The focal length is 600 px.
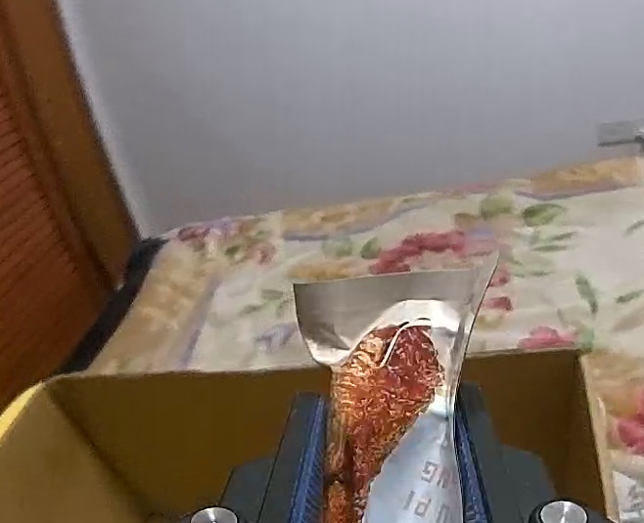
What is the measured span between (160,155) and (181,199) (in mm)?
196

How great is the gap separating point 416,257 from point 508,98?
100.0 centimetres

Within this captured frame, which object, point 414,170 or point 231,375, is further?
point 414,170

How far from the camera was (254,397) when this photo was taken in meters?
0.302

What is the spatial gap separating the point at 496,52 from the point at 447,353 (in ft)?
6.255

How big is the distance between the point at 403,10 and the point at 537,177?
32.62 inches

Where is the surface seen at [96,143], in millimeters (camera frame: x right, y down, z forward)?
(-858, -439, 2139)

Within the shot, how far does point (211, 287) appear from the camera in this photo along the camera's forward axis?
1167 mm

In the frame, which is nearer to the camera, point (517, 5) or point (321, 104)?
point (517, 5)

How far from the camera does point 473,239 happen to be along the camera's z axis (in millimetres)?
1150

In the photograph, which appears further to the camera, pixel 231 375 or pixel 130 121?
pixel 130 121

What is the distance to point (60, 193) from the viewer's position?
120.7cm

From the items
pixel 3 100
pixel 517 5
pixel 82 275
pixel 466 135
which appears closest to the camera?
pixel 3 100

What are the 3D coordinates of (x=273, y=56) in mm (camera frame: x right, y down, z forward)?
(-173, -693, 1960)

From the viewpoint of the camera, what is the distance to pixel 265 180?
7.278ft

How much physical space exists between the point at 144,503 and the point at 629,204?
3.473 ft

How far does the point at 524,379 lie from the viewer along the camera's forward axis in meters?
0.258

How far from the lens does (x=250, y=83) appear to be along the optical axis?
6.662 feet

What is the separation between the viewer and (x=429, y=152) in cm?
204.0

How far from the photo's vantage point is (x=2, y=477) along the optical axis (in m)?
0.289

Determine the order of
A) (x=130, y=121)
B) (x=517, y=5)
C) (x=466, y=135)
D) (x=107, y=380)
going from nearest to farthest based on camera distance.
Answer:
1. (x=107, y=380)
2. (x=517, y=5)
3. (x=466, y=135)
4. (x=130, y=121)

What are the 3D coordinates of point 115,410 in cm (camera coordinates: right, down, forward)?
(-12.3, 8.7, 33.6)

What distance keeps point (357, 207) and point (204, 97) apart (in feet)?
3.226
